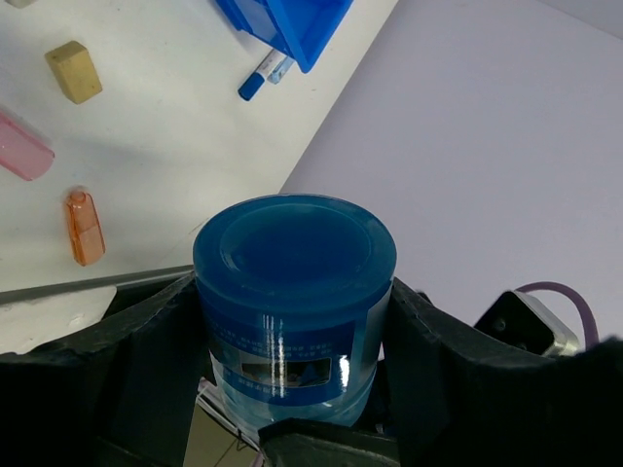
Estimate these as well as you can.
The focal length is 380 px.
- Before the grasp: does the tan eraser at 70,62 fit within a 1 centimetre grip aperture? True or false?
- False
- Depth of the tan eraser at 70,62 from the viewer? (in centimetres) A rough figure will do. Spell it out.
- Twenty-three centimetres
